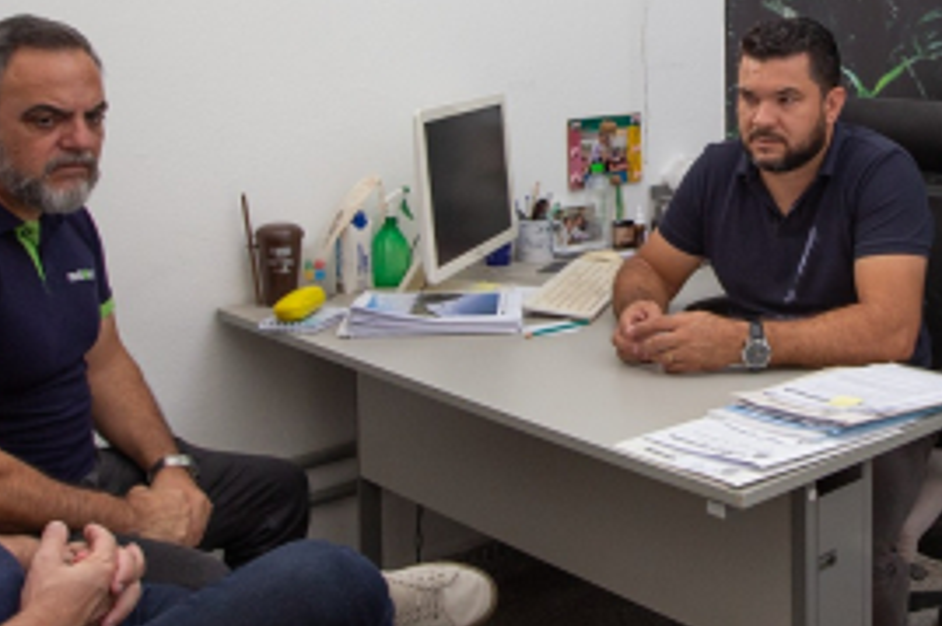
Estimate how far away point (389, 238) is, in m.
2.941
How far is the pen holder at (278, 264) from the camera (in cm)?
281.2
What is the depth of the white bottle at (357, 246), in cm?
291.8
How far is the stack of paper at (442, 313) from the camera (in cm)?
262.5
